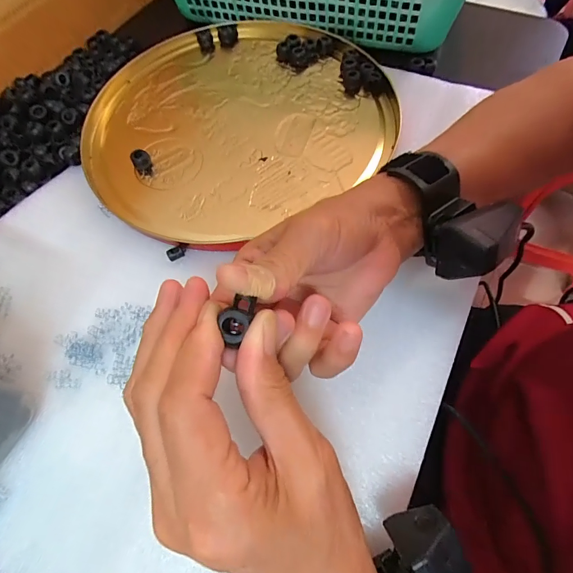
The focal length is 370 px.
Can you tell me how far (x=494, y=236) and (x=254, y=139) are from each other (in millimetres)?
237

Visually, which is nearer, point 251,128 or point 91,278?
point 91,278

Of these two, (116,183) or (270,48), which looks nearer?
(116,183)

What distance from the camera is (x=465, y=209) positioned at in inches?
9.01

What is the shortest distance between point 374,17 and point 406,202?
0.920ft

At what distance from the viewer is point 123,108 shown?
387 mm

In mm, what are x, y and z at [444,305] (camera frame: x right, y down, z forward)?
(113, 14, 267)

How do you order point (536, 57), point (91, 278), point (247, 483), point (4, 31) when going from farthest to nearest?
point (4, 31) > point (536, 57) > point (91, 278) > point (247, 483)

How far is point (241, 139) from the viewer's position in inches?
14.11

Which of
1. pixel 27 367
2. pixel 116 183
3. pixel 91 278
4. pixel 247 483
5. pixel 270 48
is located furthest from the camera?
pixel 270 48

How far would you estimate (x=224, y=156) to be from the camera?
35.0cm

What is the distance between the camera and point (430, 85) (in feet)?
1.27

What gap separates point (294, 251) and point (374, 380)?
0.12m

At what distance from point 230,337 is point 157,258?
0.17m

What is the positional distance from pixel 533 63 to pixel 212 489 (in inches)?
25.67

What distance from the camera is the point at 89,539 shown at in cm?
21.7

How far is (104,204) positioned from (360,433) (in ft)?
0.91

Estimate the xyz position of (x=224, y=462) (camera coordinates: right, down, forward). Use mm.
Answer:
(-21, 59, 126)

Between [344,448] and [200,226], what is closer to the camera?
[344,448]

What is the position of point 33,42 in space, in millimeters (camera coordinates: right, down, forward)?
(-404, -390, 598)

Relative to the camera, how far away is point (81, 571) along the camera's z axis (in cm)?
21.0

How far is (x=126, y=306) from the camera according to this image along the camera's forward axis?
0.28m

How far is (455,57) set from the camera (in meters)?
0.52
